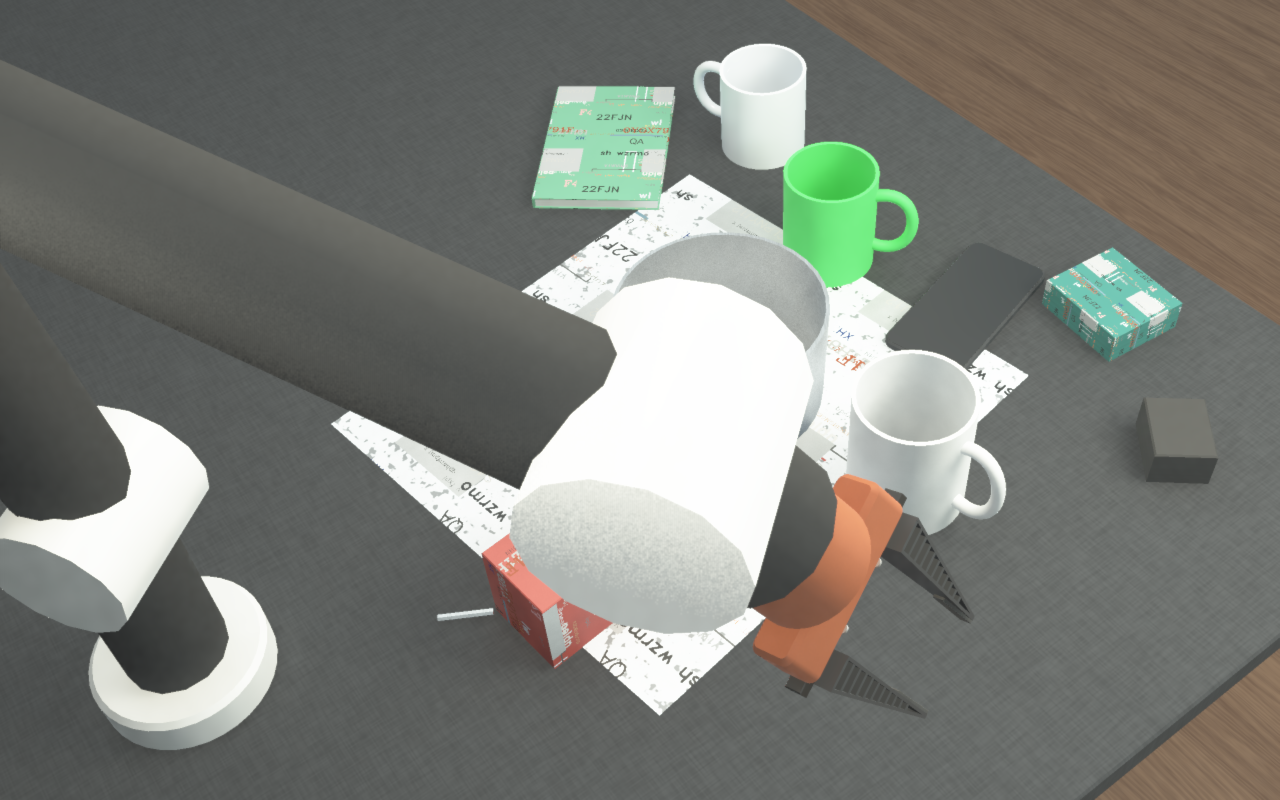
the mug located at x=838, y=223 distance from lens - 115.2 cm.
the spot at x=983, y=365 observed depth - 113.5 cm.
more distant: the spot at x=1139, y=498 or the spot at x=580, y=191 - The spot at x=580, y=191.
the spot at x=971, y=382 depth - 98.0 cm.
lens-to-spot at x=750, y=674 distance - 96.1 cm.
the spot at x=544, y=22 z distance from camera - 151.1 cm.
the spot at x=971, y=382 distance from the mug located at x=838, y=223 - 23.0 cm.
